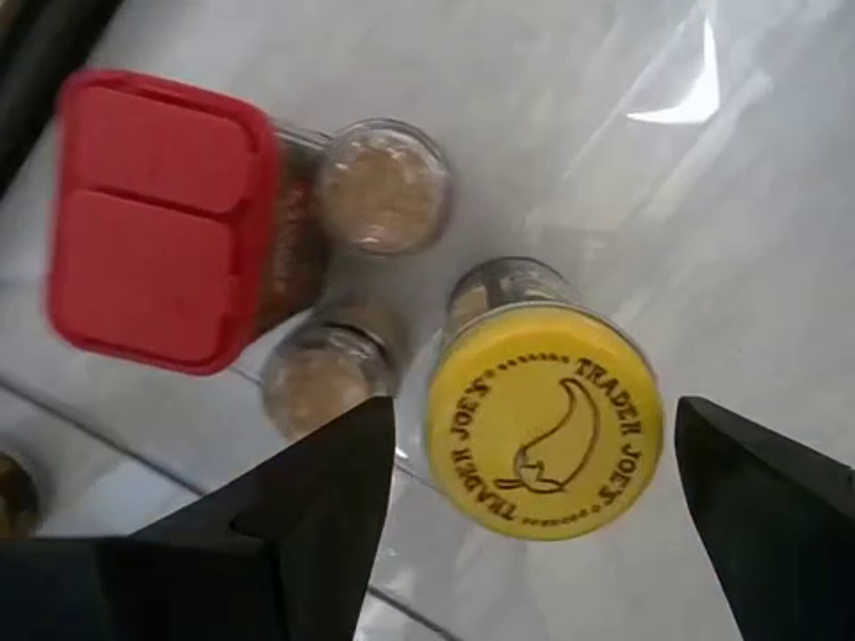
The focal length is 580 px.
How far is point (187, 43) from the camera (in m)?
0.195
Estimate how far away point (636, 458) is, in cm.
11.4
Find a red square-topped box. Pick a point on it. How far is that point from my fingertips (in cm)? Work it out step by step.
Where the fingertips would meet: at (541, 426), depth ≈ 11.0 cm
Red square-topped box: at (155, 212), depth ≈ 12.8 cm
Forward = object depth - fingertip depth = 12.8 - 11.0 = 1.8 cm
Right of the fingertips ≈ -8.4 cm
Down from the fingertips ≈ -4.4 cm
Total distance = √(forward² + right² + down²) = √(1.8² + (-8.4)² + (-4.4)²) = 9.7 cm
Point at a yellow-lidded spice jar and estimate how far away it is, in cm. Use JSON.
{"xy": [537, 428], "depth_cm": 11.2}
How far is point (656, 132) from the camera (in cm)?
20.5
